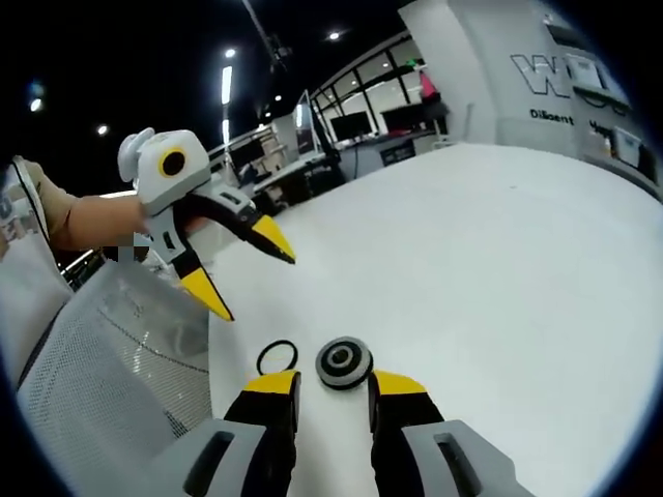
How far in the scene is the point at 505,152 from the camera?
54.4 cm

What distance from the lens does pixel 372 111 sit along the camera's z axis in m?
3.031

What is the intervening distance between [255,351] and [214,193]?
0.165m

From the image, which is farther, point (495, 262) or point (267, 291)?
point (267, 291)

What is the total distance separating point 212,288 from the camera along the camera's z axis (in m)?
0.143

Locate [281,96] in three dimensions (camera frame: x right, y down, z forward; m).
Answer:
(-1.035, -3.257, 3.297)

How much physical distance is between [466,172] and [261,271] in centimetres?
53.4

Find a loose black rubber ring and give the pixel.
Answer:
[277, 355]

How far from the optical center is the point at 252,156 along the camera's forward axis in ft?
9.231

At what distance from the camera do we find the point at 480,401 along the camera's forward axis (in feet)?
0.324

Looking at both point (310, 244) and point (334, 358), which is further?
point (310, 244)

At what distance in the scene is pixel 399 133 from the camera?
1937mm

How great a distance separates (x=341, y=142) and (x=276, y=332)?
242.6 cm

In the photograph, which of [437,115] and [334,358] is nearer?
[334,358]

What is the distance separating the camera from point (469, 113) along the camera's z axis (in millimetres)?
1309

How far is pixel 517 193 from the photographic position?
0.959ft

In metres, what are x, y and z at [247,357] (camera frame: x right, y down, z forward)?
(-0.091, 0.099, 0.202)

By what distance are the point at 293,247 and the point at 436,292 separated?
0.866ft
